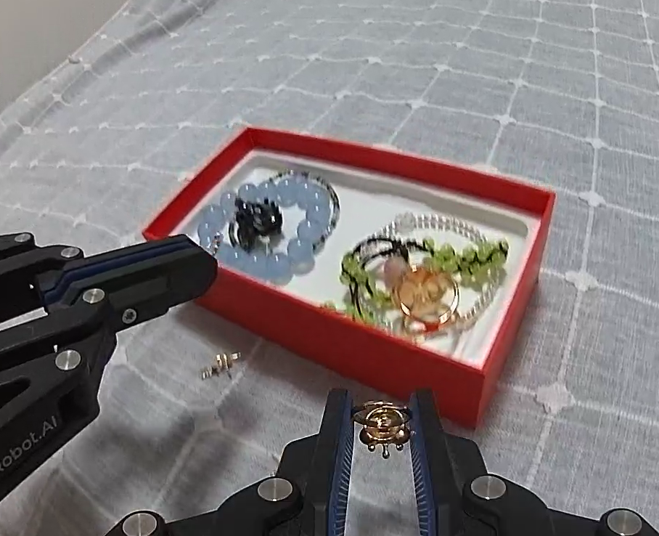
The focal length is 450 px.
Depth to the small gold earring at (218, 365), please. Give it in centimetres. Roughly is fine.

22 cm

What's the camera's distance to the red box at (472, 387)? Give it in centimetres. Roughly is fine.

14 cm

Tell me the distance from the viewpoint to the spot at pixel (437, 378). Give it in centimetres. Roughly is fine.

15 cm

